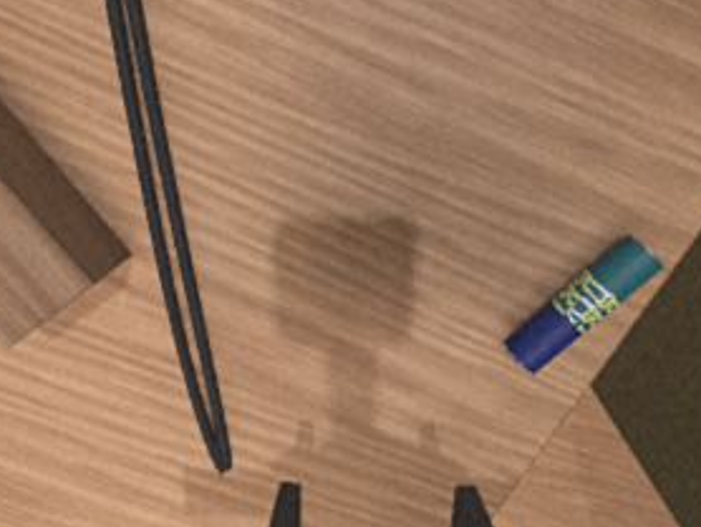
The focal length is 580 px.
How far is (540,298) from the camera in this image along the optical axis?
0.632 feet

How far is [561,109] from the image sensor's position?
0.174m

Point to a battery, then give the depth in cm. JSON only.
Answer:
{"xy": [583, 303], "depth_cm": 17.8}

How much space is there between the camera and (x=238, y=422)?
0.214 meters

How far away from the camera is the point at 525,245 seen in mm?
187

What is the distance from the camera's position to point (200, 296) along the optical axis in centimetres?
19.8

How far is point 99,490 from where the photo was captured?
0.227m

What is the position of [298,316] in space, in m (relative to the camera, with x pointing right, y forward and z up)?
(-0.018, 0.199, -0.019)

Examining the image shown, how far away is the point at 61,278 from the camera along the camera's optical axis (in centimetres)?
16.4

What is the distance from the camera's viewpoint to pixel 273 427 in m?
0.214

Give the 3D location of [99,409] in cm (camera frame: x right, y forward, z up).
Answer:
(-9.6, 21.5, -5.6)
